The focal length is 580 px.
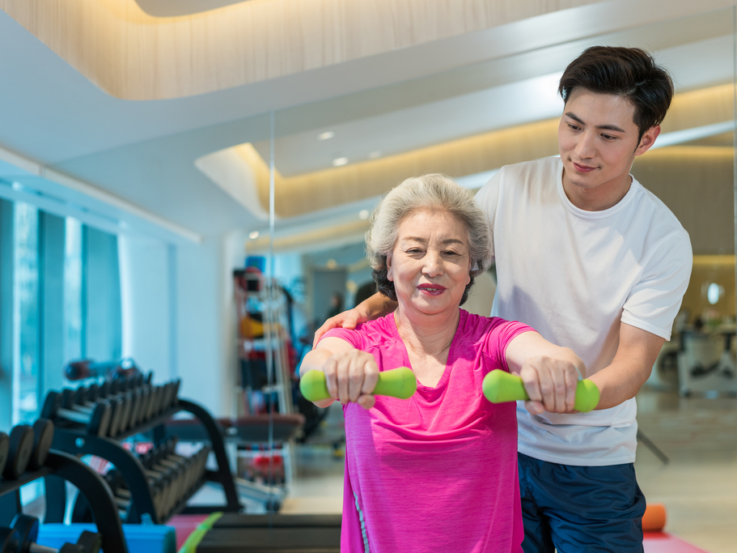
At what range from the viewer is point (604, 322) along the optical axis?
1.38 m

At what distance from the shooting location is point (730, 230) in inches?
95.6

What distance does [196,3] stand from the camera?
7.77 ft

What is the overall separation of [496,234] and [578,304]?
0.27 meters

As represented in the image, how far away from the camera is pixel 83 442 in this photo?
280 cm

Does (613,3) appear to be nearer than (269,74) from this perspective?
Yes

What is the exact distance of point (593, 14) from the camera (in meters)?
2.15

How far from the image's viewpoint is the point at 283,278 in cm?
314

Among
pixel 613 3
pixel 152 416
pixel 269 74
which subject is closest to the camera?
pixel 613 3

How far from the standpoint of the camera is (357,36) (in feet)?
7.69

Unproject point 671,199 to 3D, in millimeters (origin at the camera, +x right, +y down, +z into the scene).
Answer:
(1244, -316, 2408)

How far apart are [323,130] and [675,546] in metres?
2.53

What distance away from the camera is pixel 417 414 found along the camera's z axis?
1.18 m

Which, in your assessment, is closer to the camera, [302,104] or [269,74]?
[269,74]

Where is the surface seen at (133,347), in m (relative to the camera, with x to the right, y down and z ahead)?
(-2.12, 0.64, 5.24)

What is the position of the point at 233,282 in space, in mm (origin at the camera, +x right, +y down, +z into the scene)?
(-940, 39, 4037)

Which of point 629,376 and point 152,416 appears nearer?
point 629,376

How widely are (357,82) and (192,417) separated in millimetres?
3741

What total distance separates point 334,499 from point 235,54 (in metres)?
2.32

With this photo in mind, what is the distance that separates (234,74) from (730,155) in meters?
2.12

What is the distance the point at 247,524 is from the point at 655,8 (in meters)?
3.06

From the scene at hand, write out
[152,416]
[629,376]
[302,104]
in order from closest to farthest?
[629,376], [302,104], [152,416]

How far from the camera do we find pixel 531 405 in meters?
0.99
